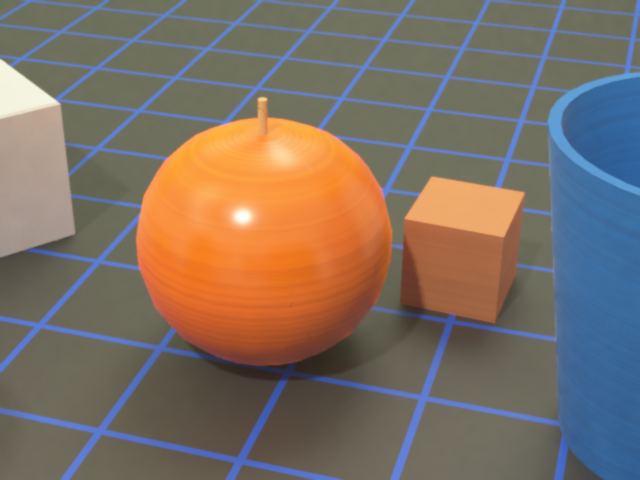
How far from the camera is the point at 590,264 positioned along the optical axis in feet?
0.840

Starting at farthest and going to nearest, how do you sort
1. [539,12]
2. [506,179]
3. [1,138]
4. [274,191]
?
[539,12] > [506,179] > [1,138] > [274,191]

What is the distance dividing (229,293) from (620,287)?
0.099 metres

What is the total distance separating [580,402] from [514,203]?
3.41 inches

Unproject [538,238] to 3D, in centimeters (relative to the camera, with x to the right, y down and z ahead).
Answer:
(7.7, -0.1, 39.5)

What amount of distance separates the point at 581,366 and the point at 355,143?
20.4 cm

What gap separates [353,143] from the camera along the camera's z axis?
461 millimetres

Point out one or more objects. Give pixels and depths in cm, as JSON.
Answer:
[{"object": "block", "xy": [461, 248], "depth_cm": 34.0}]

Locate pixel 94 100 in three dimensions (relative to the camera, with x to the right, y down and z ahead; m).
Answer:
(-0.100, -0.062, 0.498)

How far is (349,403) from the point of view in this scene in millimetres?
313

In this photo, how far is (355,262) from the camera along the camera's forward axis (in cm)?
29.9

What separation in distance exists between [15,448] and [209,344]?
58 mm

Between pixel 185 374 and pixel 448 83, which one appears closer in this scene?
pixel 185 374

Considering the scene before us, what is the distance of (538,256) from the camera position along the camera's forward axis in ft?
1.260

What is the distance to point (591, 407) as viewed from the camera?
279mm

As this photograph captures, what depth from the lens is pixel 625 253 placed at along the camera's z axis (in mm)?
245

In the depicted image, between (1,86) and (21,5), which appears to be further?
(21,5)

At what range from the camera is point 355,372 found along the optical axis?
326 mm
